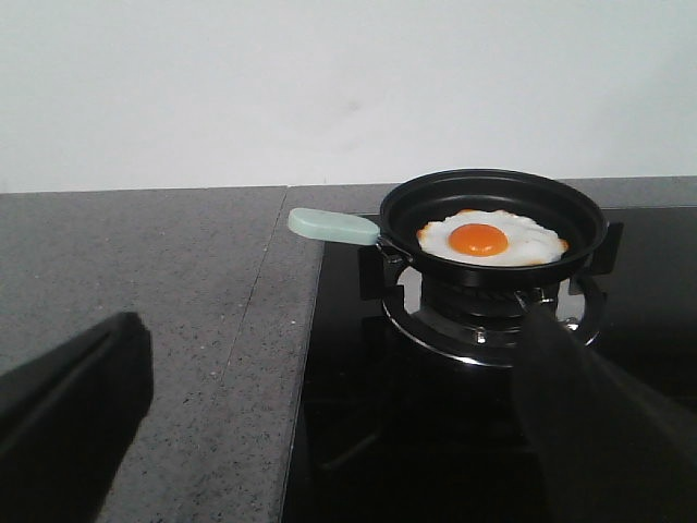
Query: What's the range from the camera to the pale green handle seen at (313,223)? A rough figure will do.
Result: Close to 0.34 m.
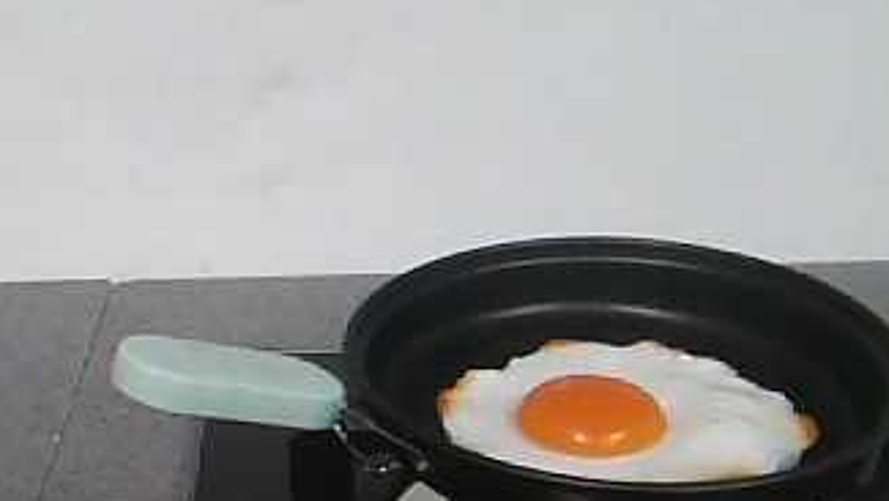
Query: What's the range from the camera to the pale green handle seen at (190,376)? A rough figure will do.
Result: Close to 0.34 m.
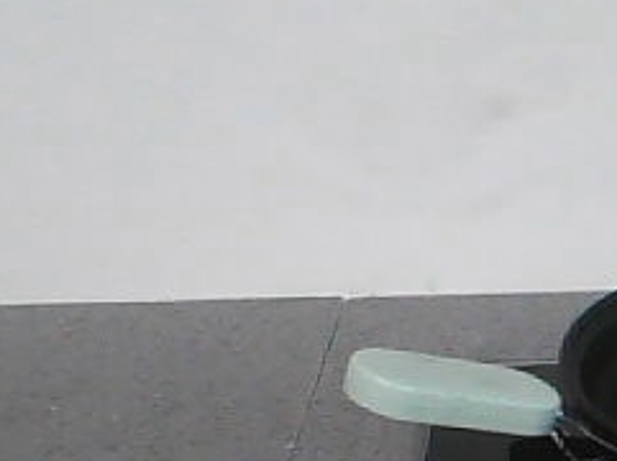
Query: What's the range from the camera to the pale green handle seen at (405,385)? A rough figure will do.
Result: Close to 0.34 m.
